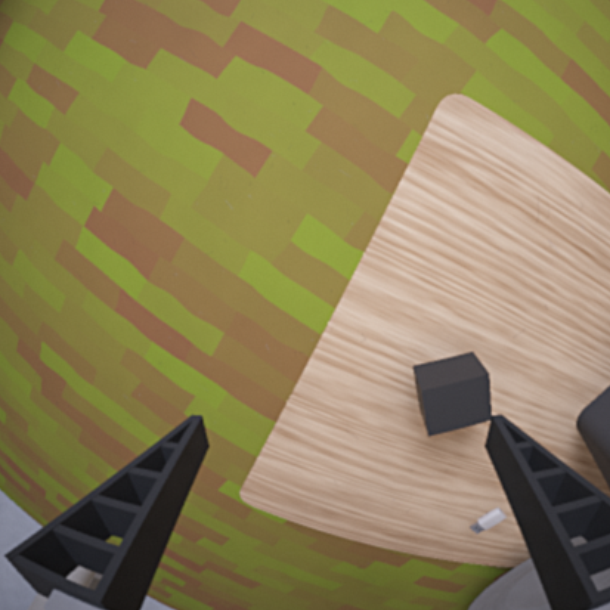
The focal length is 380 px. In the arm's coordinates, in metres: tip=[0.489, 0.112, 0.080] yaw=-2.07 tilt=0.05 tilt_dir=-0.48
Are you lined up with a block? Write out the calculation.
Block: at (452, 393)
Where the gripper would land: (347, 305)
Gap right in the image ≈ 0.061 m
Gap up in the image ≈ -0.045 m
Image right, in the arm's axes = (cos(yaw), sin(yaw)) = (cos(-2.07), sin(-2.07)) = (-0.479, -0.878)
Image up, in the arm's axes = (-sin(yaw), cos(yaw)) = (0.878, -0.479)
Move = gap right · image right + gap up · image up = 0.061 · (-0.479, -0.878) + (-0.045) · (0.878, -0.479) = (-0.069, -0.032) m
Goal = tip + move = (0.489, 0.112) + (-0.069, -0.032) = (0.420, 0.080) m
Distance to move = √((-0.069)² + (-0.032)²) = 0.076 m
Lined up (within 0.02 m)? 0.076 ≥ 0.02, so no
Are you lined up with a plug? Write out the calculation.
Plug: at (488, 520)
Where the gripper would land: (347, 305)
Gap right in the image ≈ 0.121 m
Gap up in the image ≈ -0.199 m
Image right, in the arm's axes = (cos(yaw), sin(yaw)) = (cos(-2.07), sin(-2.07)) = (-0.479, -0.878)
Image up, in the arm's axes = (-sin(yaw), cos(yaw)) = (0.878, -0.479)
Move = gap right · image right + gap up · image up = 0.121 · (-0.479, -0.878) + (-0.199) · (0.878, -0.479) = (-0.233, -0.011) m
Goal = tip + move = (0.489, 0.112) + (-0.233, -0.011) = (0.256, 0.101) m
Distance to move = √((-0.233)² + (-0.011)²) = 0.233 m
Lined up (within 0.02 m)? 0.233 ≥ 0.02, so no
